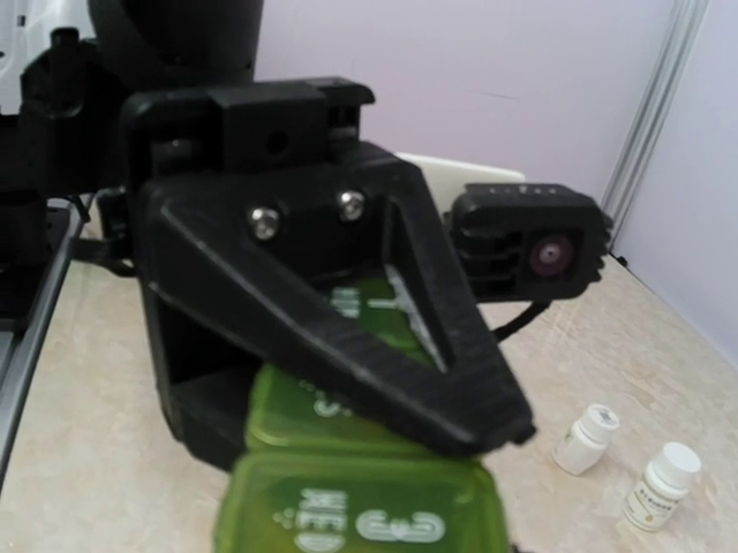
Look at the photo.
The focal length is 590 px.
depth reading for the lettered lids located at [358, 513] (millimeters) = 80
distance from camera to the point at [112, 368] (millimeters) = 391
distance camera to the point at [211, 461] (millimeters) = 135
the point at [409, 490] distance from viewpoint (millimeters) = 83
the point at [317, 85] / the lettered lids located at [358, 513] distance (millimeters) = 104
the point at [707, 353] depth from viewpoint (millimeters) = 629
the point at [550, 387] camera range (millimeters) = 497
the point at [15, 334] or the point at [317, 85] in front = point at [317, 85]
